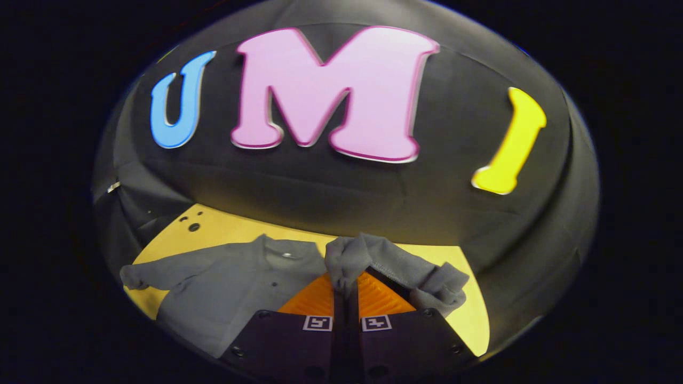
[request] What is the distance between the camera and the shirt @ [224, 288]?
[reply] 281 millimetres
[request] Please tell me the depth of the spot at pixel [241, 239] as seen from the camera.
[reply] 470 millimetres
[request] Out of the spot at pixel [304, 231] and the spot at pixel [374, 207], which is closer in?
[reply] The spot at pixel [374, 207]
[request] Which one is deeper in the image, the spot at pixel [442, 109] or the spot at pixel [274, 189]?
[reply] The spot at pixel [274, 189]
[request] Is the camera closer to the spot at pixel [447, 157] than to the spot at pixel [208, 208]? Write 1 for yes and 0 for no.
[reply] 1
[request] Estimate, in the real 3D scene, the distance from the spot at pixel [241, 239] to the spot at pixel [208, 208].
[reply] 296 millimetres
